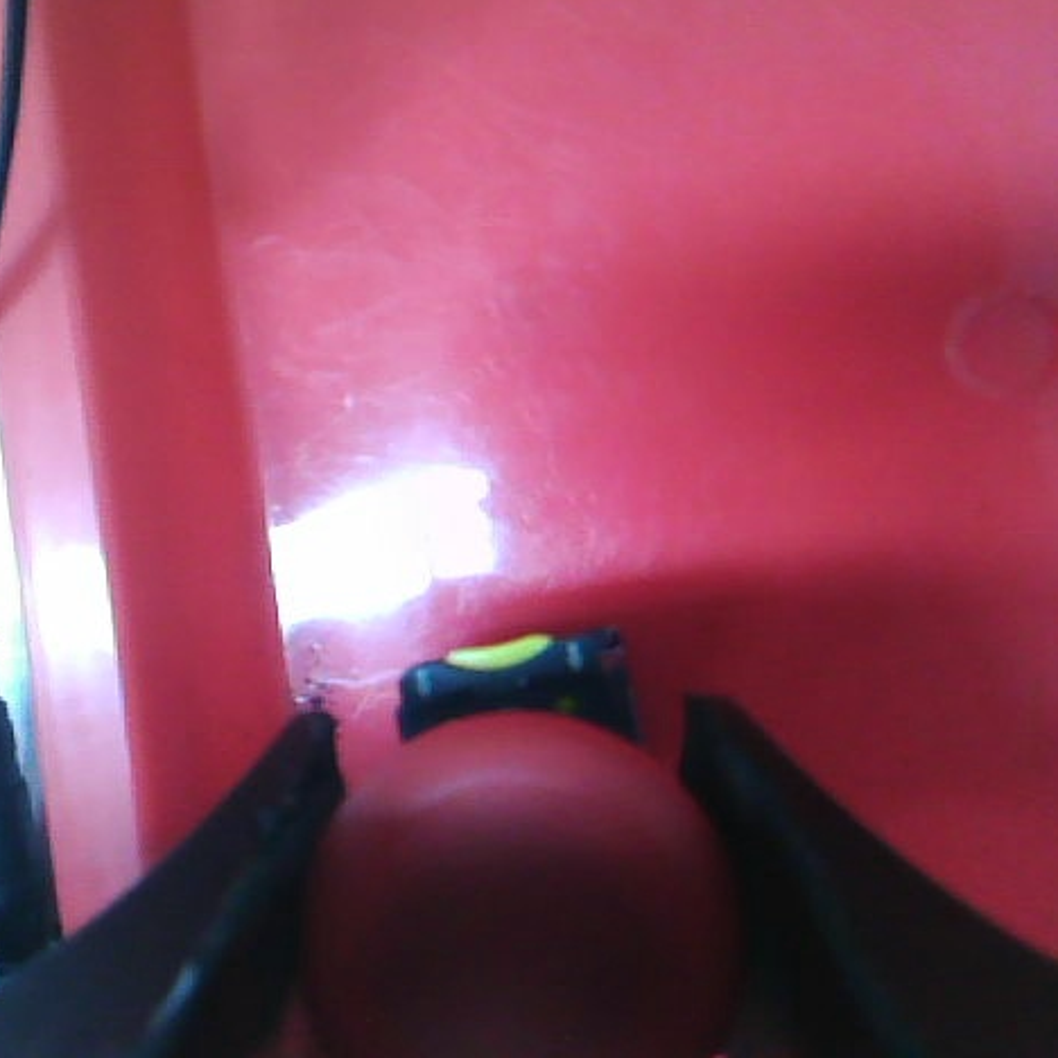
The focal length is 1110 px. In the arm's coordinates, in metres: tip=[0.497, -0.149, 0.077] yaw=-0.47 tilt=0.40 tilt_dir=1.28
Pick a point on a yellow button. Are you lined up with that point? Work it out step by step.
Yellow button: pixel (523, 649)
Going straight down, the gripper lands at: (532, 794)
Offset right in the picture ≈ -0.002 m
Offset up in the picture ≈ 0.013 m
Picture right, in the arm's axes = (cos(yaw), sin(yaw)) = (cos(-0.47), sin(-0.47)) = (0.892, -0.453)
Picture up, in the arm's axes = (-sin(yaw), cos(yaw)) = (0.453, 0.892)
Move = offset right × picture right + offset up × picture up = -0.002 × (0.892, -0.453) + 0.013 × (0.453, 0.892) = (0.004, 0.013) m
Goal = tip + move = (0.497, -0.149) + (0.004, 0.013) = (0.501, -0.136) m
Length of the move = √(0.004² + 0.013²) = 0.014 m
Lined up (within 0.02 m)? 0.014 < 0.02, so yes
